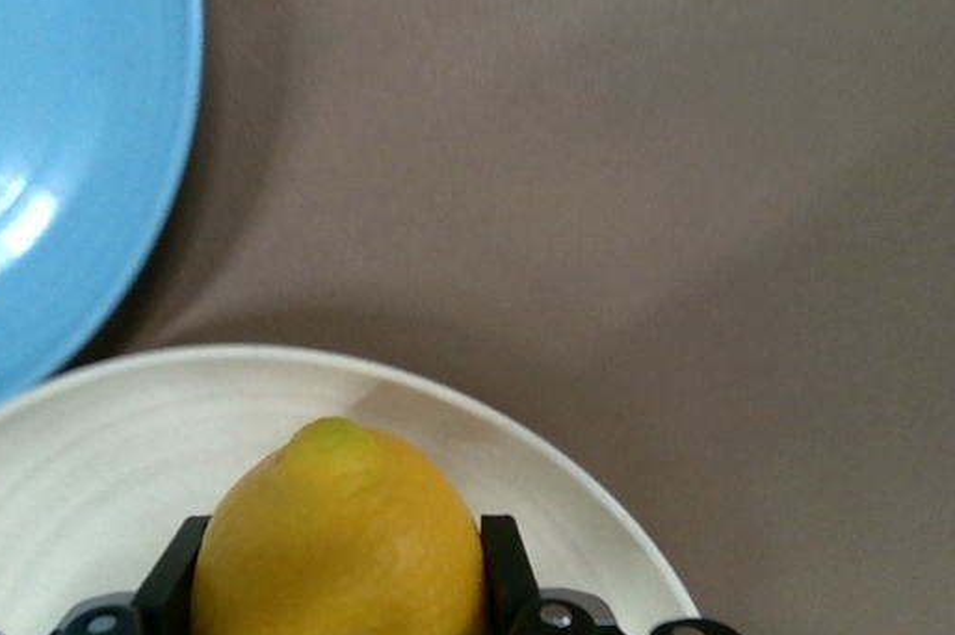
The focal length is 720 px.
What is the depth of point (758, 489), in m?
0.181
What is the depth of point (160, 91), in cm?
15.9
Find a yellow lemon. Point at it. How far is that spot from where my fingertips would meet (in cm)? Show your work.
Where the fingertips would meet: at (349, 546), depth ~ 16.4 cm
Yellow lemon: at (340, 596), depth ~ 11.8 cm
Forward = object depth - fingertip depth = 11.8 - 16.4 = -4.6 cm
Right of the fingertips ~ 0.2 cm
Down from the fingertips ~ -0.8 cm
Straight-line distance = sqrt(forward**2 + right**2 + down**2) = sqrt((-4.6)**2 + 0.2**2 + (-0.8)**2) = 4.7 cm
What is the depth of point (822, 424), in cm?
17.9
